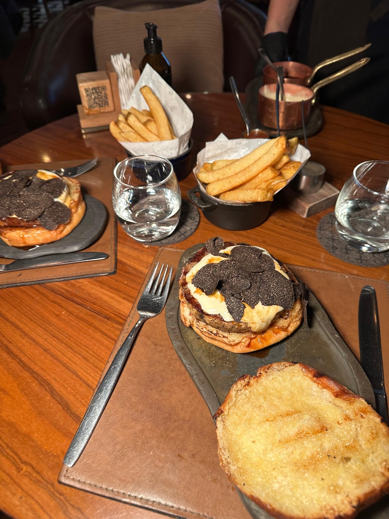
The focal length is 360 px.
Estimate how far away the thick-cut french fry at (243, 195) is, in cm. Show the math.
Edges: (219, 195), (273, 195)
True size ≈ 6.1 cm
Size in pixels = 273 − 219 = 54 px
Depth = focal length × true size / size in pixels = 360 × 6.1 / 54 = 40.7 cm
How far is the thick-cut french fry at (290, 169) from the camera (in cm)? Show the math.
Edges: (283, 177), (299, 161)
True size ≈ 2.7 cm
Size in pixels = √((299 − 283)² + (177 − 161)²) = 23 px
Depth = focal length × true size / size in pixels = 360 × 2.7 / 23 = 42.3 cm
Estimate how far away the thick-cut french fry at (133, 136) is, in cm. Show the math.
Edges: (121, 133), (146, 140)
True size ≈ 3.6 cm
Size in pixels = √((146 − 121)² + (140 − 133)²) = 26 px
Depth = focal length × true size / size in pixels = 360 × 3.6 / 26 = 49.8 cm
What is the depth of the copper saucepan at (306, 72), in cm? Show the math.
Edges: (263, 68), (368, 47)
True size ≈ 18.1 cm
Size in pixels = √((368 − 263)² + (68 − 47)²) = 107 px
Depth = focal length × true size / size in pixels = 360 × 18.1 / 107 = 60.9 cm
